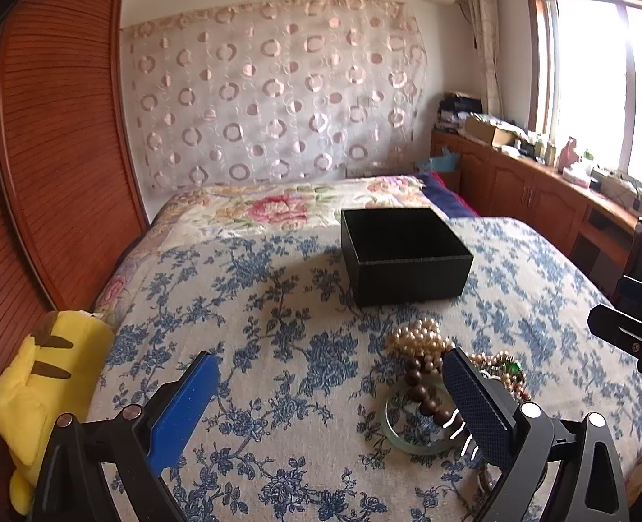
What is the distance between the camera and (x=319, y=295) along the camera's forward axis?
30.9cm

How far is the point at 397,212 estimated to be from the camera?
14.32 inches

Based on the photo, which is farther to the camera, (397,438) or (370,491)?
(397,438)

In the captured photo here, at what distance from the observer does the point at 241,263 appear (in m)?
0.37

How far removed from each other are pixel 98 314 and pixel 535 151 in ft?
7.74

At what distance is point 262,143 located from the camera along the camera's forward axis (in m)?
1.94

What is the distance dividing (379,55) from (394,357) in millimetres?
2207

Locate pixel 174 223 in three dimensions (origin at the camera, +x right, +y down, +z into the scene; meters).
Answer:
(-0.622, -0.166, 1.056)

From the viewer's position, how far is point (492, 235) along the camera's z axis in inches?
16.33

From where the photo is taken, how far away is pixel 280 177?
6.952ft

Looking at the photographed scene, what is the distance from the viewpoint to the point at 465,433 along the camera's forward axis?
0.16 meters

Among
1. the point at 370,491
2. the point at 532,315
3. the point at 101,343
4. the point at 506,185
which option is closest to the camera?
the point at 370,491

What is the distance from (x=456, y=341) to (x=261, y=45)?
7.035ft

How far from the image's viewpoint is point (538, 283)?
0.994 ft

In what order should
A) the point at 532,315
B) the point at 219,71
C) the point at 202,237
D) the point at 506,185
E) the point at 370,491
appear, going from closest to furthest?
the point at 370,491 → the point at 532,315 → the point at 202,237 → the point at 506,185 → the point at 219,71

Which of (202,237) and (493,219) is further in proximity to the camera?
(202,237)

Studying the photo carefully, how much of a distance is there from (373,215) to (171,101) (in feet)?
6.76

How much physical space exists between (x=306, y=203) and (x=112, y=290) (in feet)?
2.91

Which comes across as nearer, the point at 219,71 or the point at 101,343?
the point at 101,343

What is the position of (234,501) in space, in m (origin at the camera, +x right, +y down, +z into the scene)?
(-0.062, 0.163, 0.129)

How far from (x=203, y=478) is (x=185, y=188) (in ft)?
7.37

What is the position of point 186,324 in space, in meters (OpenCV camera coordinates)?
(-0.148, 0.068, 0.274)

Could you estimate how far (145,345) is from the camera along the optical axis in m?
0.25
